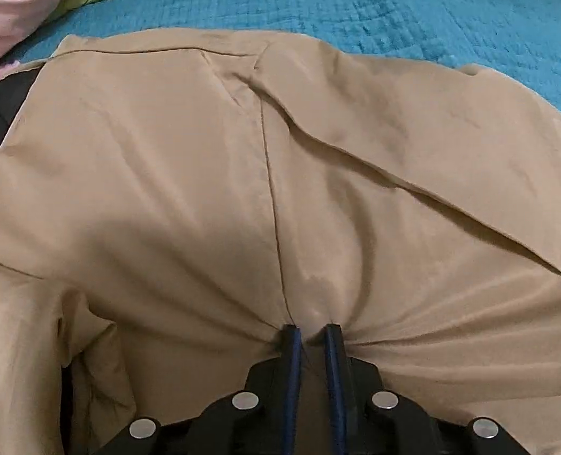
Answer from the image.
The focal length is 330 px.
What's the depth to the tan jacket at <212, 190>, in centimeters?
Roughly 11.2 centimeters from the viewpoint.
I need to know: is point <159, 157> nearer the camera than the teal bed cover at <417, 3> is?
Yes
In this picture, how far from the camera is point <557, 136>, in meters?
Looks like 0.110 meters.
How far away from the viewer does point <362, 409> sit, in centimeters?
Looks like 7.1 centimeters.
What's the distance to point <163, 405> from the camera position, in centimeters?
Maybe 9.5 centimeters.
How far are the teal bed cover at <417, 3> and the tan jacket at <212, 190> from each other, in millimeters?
Around 223 millimeters, point to point.
